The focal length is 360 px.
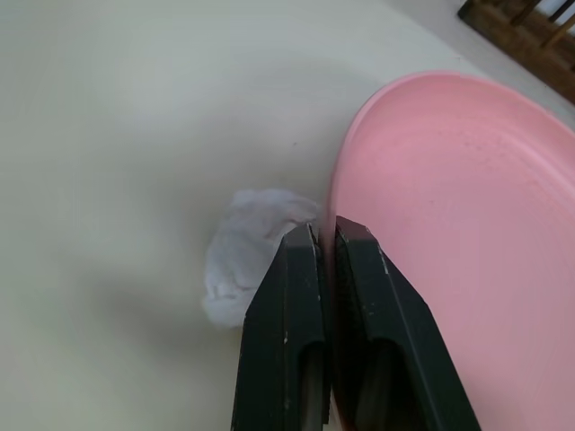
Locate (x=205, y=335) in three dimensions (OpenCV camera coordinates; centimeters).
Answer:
(-2.6, 4.0, 11.8)

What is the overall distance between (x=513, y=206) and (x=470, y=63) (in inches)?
8.04

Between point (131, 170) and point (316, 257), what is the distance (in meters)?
0.098

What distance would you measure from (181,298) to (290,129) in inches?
4.03

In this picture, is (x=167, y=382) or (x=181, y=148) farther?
(x=181, y=148)

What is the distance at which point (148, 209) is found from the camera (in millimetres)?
134

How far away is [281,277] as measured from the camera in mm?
70

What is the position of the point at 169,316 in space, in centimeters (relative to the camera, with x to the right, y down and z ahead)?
(-3.8, 3.4, 11.7)

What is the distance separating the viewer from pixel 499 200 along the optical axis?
0.164 metres

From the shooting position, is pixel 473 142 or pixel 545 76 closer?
pixel 473 142

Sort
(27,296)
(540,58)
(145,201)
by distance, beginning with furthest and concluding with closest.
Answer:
(540,58) → (145,201) → (27,296)

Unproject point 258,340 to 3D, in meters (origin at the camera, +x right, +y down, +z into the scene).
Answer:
(-0.004, 0.022, 0.061)

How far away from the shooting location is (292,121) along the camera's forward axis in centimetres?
18.6

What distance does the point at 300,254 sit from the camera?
0.074 metres

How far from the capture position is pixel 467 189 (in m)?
0.157

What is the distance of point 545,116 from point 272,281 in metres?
0.172

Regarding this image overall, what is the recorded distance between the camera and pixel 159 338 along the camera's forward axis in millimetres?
113

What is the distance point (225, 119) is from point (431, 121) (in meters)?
0.095

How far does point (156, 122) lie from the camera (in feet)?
0.512

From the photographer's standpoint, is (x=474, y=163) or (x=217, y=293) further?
(x=474, y=163)

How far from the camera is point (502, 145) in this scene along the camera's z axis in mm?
172

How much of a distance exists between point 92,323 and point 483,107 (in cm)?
18.3

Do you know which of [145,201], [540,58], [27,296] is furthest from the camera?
[540,58]
